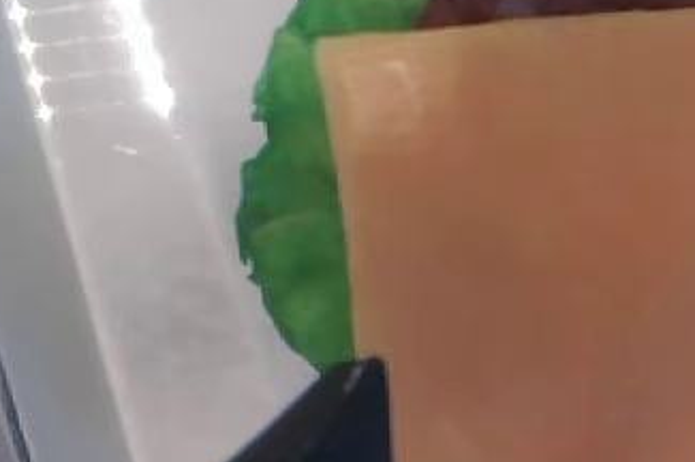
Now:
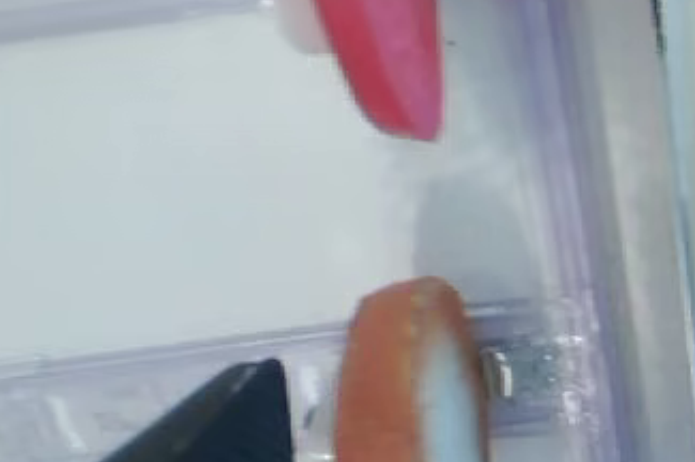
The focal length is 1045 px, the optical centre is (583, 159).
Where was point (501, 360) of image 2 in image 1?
out of view
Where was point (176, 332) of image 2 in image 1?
out of view
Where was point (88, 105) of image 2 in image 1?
out of view
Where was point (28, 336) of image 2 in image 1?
out of view
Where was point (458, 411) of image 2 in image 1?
out of view
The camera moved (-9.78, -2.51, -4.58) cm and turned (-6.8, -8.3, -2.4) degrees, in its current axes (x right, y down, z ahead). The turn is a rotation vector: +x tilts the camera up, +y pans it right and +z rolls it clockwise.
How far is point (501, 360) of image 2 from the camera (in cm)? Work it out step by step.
Same point in image 1: out of view, so can't triangulate
Depth ≈ 26.9 cm
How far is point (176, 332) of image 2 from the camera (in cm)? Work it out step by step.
Same point in image 1: out of view, so can't triangulate
Depth ≈ 26.1 cm
